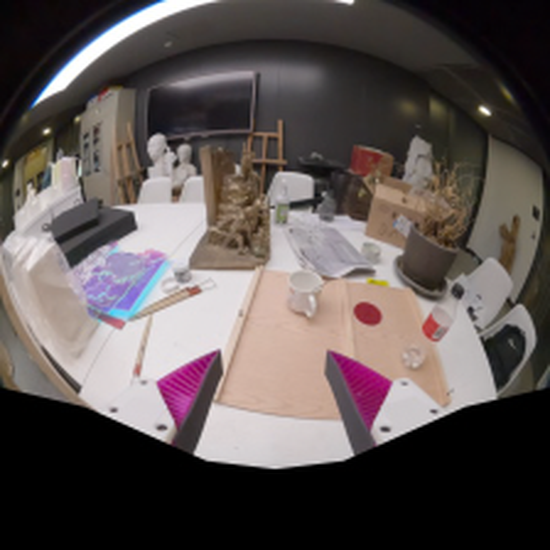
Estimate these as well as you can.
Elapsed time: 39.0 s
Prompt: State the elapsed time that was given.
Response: The elapsed time is 39.0 s.

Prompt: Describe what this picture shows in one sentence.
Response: A gripper with two magenta-lined fingers faces a cluttered white table in an art-studio-like room, with a mug on a wooden board, a brown sculpture, a potted dried plant, and white busts and easels behind.

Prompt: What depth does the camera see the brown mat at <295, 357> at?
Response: 0.46 metres

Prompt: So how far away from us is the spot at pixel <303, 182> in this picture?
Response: 1.73 metres

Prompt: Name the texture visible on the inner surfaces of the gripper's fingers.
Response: Ridged, with parallel lines

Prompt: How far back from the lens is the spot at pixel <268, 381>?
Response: 0.40 metres

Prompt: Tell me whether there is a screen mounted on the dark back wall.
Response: Yes, a large dark screen is mounted on the back wall.

